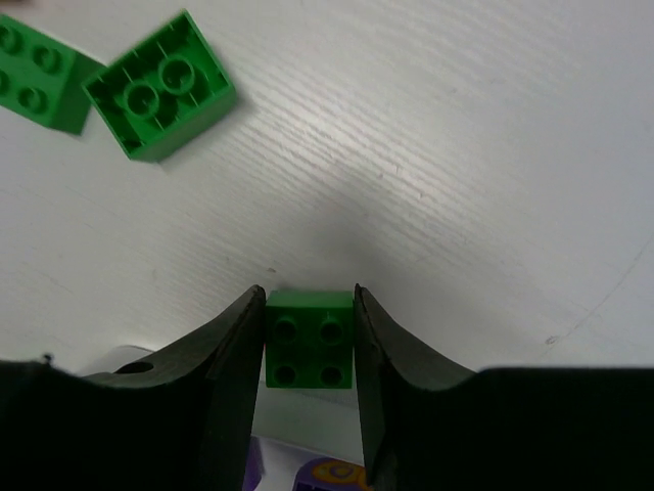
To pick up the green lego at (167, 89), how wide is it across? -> 4.6 cm
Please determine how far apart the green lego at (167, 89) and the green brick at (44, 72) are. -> 4.8 cm
